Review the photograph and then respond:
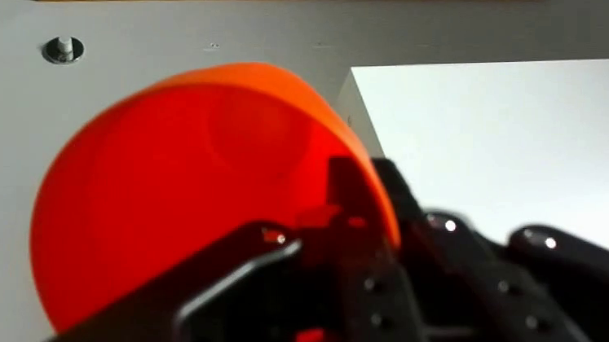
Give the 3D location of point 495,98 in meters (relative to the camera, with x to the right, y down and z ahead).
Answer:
(0.240, -0.094, 0.787)

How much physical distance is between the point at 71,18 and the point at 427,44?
0.67 meters

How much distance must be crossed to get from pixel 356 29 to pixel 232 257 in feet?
3.56

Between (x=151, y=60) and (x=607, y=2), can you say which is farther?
(x=607, y=2)

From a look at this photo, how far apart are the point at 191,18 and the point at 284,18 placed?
0.593ft

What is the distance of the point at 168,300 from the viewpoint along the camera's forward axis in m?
0.10

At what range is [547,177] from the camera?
0.73 metres

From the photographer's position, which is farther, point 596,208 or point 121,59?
point 121,59

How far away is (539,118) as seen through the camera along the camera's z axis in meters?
0.78

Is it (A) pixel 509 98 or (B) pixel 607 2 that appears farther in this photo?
(B) pixel 607 2

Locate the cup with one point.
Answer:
(156, 196)

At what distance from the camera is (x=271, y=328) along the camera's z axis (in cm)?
12.5

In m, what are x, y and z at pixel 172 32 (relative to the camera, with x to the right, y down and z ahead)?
(-0.245, -0.256, 1.079)

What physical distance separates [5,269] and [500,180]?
623mm

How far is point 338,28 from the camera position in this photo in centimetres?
115.1

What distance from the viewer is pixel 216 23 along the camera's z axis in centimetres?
111.1

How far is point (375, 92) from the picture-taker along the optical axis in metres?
0.75

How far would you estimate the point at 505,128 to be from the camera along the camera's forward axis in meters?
0.76
